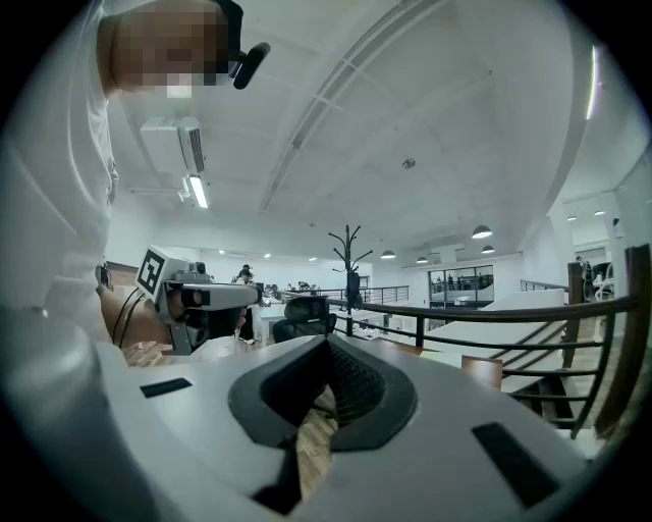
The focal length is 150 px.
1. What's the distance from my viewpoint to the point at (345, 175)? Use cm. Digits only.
318
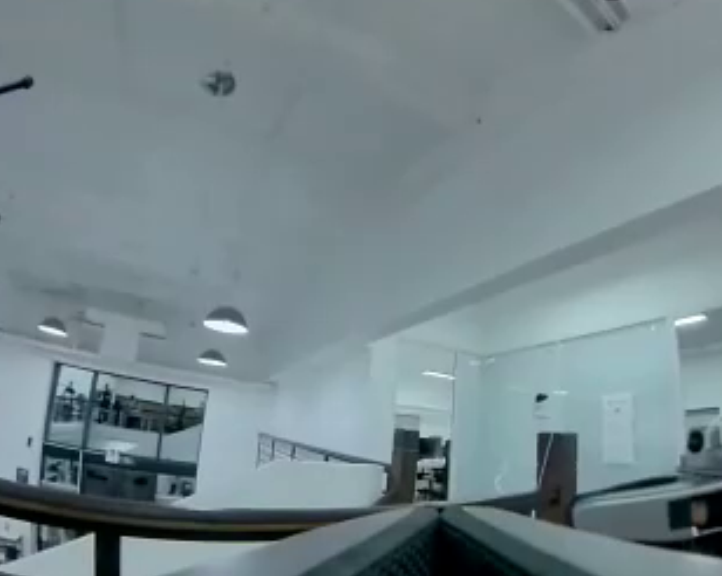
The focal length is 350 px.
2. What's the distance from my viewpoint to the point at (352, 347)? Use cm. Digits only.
398
